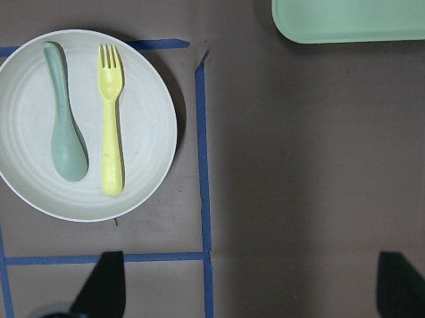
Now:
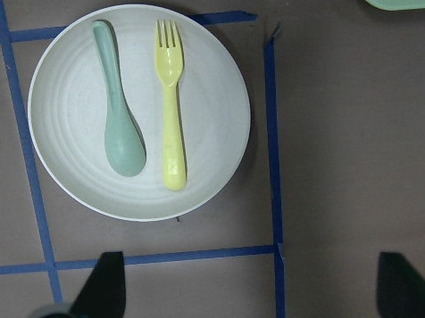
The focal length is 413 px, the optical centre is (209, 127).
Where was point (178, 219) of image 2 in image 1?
[115, 222]
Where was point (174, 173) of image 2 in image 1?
[111, 180]
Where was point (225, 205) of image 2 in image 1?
[156, 211]
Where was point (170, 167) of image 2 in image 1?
[108, 174]
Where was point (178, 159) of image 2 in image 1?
[115, 170]
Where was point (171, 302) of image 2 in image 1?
hidden
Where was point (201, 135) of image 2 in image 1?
[136, 151]
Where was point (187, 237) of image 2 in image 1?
[124, 236]
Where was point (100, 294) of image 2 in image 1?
on the gripper
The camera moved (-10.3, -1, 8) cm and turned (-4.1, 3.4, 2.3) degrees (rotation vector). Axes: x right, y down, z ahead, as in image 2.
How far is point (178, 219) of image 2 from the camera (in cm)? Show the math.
Same point in image 1: (115, 222)
Lens distortion: small
With the camera's turn undone = (115, 222) rotated by (4.1, -3.4, -2.3) degrees = (94, 197)
Parallax in x = 94 - 178 = -84 px
Pixels from centre = 94 - 209 = -115 px
Depth = (focal length * move right - pixels from centre * move ahead) / parallax = (413 * (-10.3) - (-115) * 8) / (-84) = (-4253.9 - (-920)) / (-84) = -3333.9 / (-84) = 39.7 cm
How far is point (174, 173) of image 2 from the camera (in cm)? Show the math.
Same point in image 1: (111, 180)
Lens distortion: small
With the camera's turn undone = (111, 180) rotated by (4.1, -3.4, -2.3) degrees = (87, 155)
Parallax in x = 87 - 174 = -87 px
Pixels from centre = 87 - 209 = -122 px
Depth = (focal length * move right - pixels from centre * move ahead) / parallax = (413 * (-10.3) - (-122) * 8) / (-87) = (-4253.9 - (-976)) / (-87) = -3277.9 / (-87) = 37.7 cm
